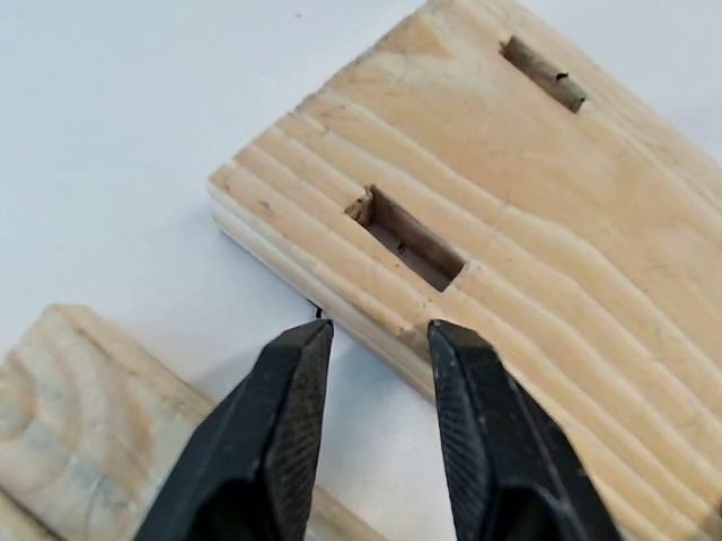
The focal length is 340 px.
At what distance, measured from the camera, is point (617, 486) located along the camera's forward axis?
10.0cm

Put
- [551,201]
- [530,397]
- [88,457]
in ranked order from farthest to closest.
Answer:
[551,201], [88,457], [530,397]

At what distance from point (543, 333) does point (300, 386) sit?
0.260 ft

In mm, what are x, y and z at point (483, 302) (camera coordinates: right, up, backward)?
(35, -2, -108)

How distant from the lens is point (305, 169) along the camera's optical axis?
0.352 feet

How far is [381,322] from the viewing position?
0.324 feet

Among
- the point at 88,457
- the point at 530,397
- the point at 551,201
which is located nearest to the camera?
the point at 530,397

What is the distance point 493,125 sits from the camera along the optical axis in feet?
0.410

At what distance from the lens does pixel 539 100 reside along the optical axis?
0.435ft

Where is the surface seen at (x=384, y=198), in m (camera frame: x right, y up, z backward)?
(0.004, 0.032, -0.110)

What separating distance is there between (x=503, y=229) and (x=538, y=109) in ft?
0.181

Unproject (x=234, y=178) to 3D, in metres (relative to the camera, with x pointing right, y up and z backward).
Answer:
(-0.042, 0.036, -0.103)

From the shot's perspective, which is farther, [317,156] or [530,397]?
[317,156]

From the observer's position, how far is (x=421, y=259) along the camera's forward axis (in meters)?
0.118

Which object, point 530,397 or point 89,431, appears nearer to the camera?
point 530,397

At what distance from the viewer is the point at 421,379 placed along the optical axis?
0.341 ft

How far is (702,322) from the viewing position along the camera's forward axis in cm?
12.6

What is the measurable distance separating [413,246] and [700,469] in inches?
4.81

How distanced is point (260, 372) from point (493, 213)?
91mm

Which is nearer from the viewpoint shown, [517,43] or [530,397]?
[530,397]

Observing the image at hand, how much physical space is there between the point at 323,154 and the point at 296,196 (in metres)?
0.017

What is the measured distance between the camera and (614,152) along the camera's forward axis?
0.434ft

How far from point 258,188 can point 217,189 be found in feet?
0.039
